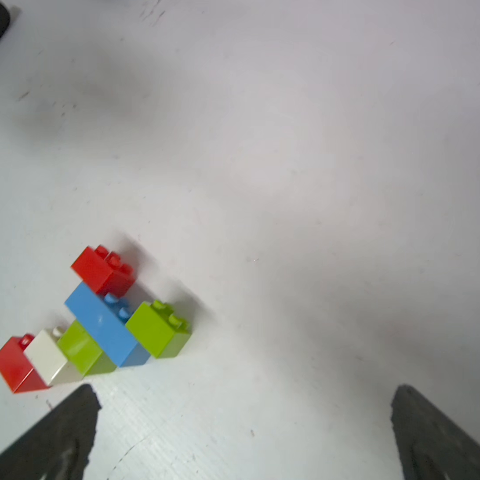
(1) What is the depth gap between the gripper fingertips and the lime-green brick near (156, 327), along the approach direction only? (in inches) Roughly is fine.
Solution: 3 in
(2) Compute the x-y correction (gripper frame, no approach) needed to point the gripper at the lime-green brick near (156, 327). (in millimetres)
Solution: Left: 53 mm / down: 48 mm
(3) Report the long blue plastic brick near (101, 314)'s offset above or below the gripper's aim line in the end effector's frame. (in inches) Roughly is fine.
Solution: Down: 2 in
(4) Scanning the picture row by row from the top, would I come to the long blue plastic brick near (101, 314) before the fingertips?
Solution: Yes
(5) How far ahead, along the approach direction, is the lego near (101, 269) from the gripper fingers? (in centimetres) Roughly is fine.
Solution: 12 cm
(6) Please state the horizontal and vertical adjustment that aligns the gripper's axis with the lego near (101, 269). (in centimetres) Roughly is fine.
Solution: Left: 10 cm / down: 3 cm
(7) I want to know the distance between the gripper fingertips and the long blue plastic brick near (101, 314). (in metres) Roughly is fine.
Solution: 0.14 m
